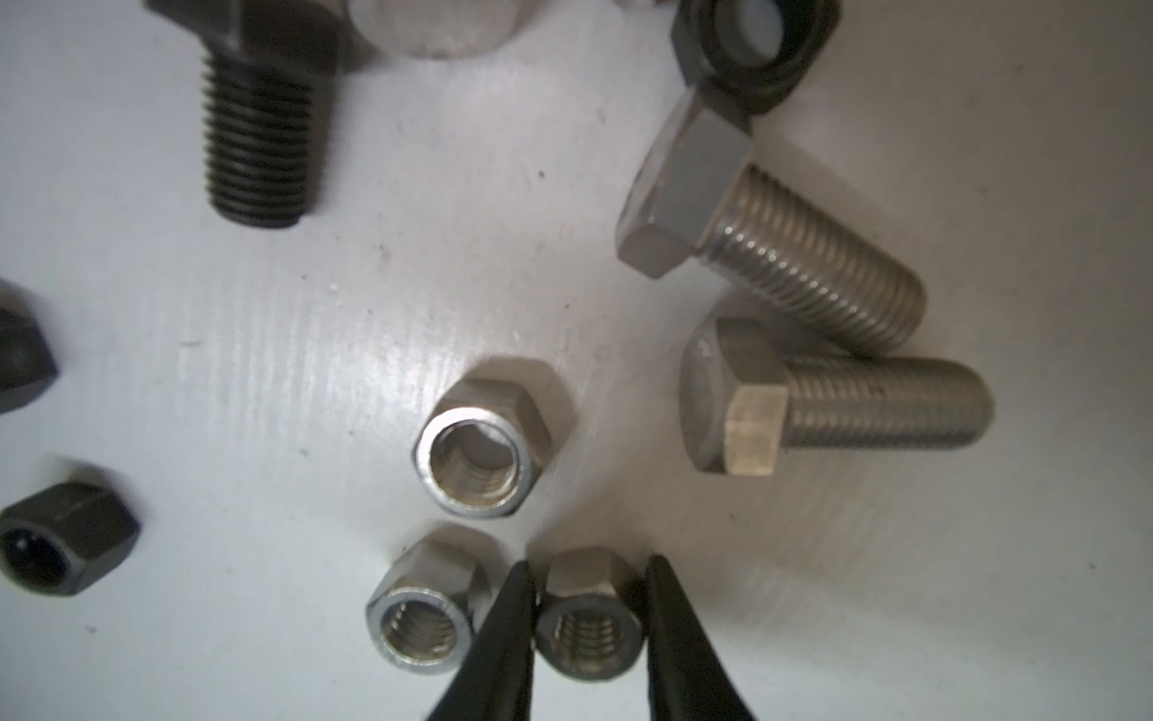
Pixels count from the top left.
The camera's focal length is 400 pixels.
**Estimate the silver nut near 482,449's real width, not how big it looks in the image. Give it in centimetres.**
Approximately 2.3 centimetres.

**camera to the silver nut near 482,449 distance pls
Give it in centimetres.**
Roughly 8.6 centimetres from the viewpoint.

